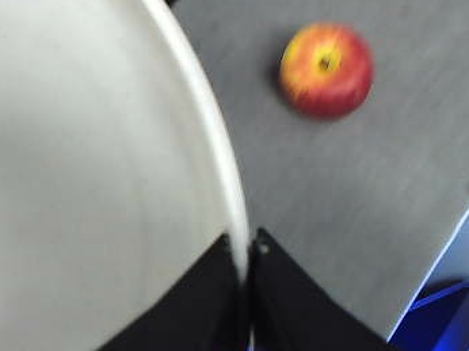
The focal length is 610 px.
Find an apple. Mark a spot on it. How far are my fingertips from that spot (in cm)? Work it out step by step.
Where the fingertips would meet: at (245, 250), depth ≈ 13.3 cm
Apple: at (325, 67), depth ≈ 47.3 cm
Forward = object depth - fingertip depth = 47.3 - 13.3 = 34.0 cm
Right of the fingertips ≈ 6.2 cm
Down from the fingertips ≈ -7.2 cm
Distance = √(forward² + right² + down²) = √(34.0² + 6.2² + (-7.2)²) = 35.3 cm
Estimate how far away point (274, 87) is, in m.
0.523
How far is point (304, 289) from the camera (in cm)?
10.1
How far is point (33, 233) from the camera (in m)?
0.175
